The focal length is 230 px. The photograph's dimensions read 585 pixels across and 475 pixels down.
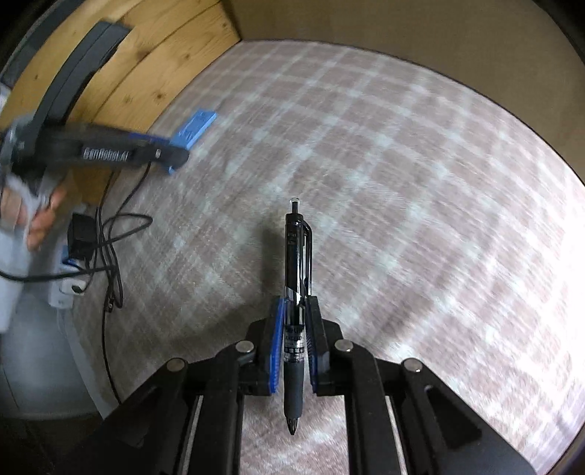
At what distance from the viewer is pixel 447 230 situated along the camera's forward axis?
0.154m

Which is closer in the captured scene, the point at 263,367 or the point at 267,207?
the point at 263,367

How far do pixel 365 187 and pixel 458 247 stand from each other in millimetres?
94

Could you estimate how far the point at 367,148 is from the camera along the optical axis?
7.49 inches

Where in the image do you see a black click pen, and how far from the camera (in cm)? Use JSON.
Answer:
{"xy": [296, 278], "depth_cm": 12.7}

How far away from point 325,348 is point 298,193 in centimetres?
14.3

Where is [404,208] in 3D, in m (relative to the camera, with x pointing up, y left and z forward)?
(0.024, -0.091, 0.168)

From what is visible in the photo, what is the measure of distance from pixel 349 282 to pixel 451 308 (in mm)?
87

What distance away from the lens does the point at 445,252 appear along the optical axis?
5.92 inches

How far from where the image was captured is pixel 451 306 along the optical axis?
137 millimetres

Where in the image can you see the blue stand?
[195, 126]

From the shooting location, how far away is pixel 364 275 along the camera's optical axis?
0.538ft

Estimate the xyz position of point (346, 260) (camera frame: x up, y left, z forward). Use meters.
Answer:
(-0.018, -0.041, 0.171)

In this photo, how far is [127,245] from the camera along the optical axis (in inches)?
9.69

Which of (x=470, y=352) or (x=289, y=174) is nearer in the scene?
(x=470, y=352)

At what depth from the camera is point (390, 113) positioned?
193mm

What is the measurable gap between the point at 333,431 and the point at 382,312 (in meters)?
0.107

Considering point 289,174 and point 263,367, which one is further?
point 289,174

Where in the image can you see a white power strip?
(68, 285)

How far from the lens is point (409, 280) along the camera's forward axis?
15.3cm
